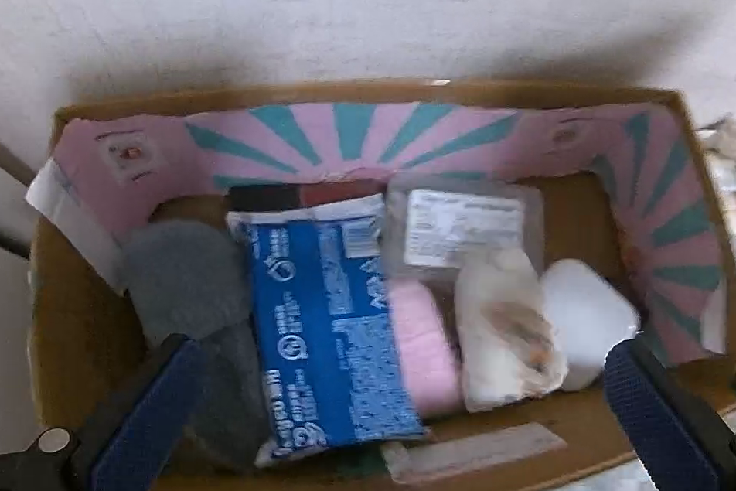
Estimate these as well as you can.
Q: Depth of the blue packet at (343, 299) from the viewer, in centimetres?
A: 24.0 centimetres
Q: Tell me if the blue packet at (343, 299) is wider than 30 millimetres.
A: yes
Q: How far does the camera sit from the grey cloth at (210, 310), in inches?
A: 8.7 inches
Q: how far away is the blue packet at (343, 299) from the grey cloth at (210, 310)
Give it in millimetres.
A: 68 millimetres
